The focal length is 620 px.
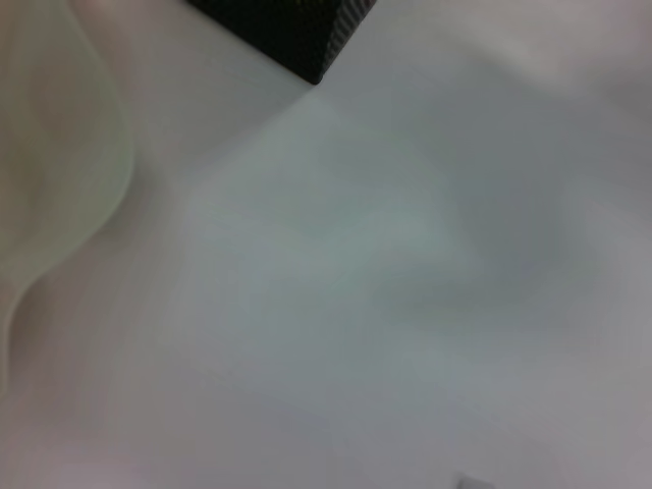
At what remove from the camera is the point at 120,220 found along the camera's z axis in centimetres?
19.1

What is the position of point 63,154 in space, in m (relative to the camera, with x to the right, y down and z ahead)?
(-0.073, -0.027, 0.180)

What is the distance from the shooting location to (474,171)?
20.8cm

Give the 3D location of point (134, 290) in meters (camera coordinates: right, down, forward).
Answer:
(-0.055, 0.013, 0.187)

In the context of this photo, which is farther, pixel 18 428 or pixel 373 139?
pixel 373 139

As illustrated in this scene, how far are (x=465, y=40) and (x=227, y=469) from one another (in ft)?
0.53

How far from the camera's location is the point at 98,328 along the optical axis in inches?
7.22

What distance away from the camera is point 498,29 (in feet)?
0.72

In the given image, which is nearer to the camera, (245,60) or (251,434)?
(251,434)

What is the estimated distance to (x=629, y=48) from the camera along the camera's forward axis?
22.6cm

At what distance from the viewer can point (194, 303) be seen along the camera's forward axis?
0.19m

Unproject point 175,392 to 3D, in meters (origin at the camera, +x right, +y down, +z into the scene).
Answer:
(-0.042, 0.042, 0.182)

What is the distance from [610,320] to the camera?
20.3 cm

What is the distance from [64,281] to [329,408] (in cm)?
8.7

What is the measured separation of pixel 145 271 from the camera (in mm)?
188

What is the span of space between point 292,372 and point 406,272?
0.05 m

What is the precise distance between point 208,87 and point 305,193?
4.7 cm

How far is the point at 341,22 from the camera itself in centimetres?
18.5

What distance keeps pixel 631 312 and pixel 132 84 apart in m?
0.18

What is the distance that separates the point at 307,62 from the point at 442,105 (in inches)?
1.92
